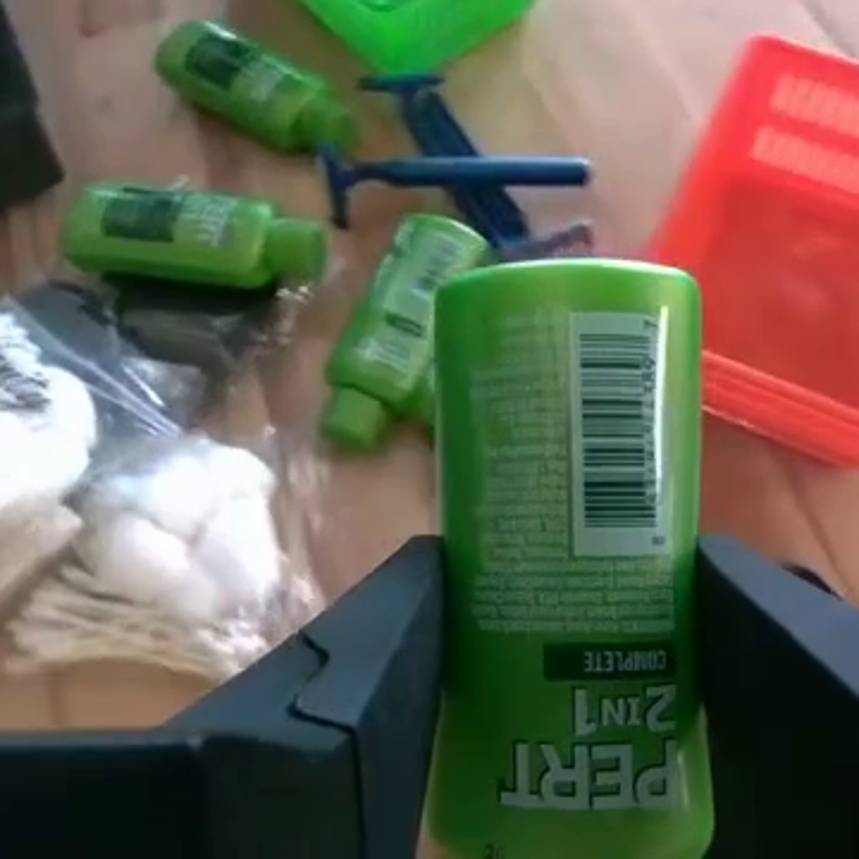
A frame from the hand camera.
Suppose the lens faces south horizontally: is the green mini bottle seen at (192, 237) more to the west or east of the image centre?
east

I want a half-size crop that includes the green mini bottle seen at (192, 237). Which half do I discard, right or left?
right

